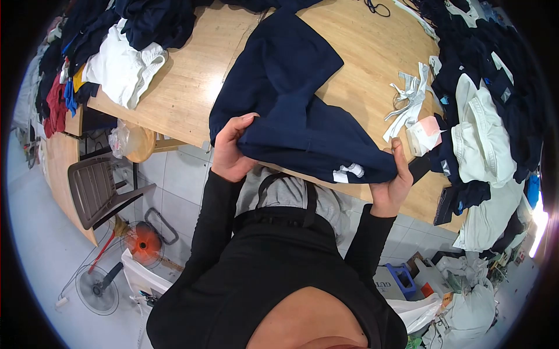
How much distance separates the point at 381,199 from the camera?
1.051ft

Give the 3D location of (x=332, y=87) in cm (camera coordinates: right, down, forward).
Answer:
(13.1, -22.5, 41.5)

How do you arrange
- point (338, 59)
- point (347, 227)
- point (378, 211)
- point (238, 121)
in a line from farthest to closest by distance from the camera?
point (347, 227) > point (338, 59) > point (378, 211) > point (238, 121)

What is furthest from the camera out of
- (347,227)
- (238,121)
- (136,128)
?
(136,128)

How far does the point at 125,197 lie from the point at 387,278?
2.802 meters

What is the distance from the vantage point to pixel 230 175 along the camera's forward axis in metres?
0.315

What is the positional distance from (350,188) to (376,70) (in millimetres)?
359

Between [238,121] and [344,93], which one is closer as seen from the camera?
[238,121]

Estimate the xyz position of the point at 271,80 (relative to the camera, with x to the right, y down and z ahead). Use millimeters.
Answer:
(-25, -214, 371)

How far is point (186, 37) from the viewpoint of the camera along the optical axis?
35.6 centimetres

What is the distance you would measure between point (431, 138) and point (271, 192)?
48.4 centimetres

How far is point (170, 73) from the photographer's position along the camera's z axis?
0.392 m

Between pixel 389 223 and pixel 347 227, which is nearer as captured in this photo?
pixel 389 223

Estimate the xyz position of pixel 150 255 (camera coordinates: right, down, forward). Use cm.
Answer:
(-143.2, 89.4, 141.0)

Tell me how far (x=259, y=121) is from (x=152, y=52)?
455mm

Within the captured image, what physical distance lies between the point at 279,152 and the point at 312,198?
0.172 m

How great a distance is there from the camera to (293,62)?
367 millimetres

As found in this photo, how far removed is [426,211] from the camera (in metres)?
0.520

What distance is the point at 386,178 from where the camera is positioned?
12.09 inches

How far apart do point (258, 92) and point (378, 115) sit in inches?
13.17

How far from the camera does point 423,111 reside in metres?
0.426

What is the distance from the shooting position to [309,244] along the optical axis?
31.3 cm

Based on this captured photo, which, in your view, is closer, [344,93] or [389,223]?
[389,223]
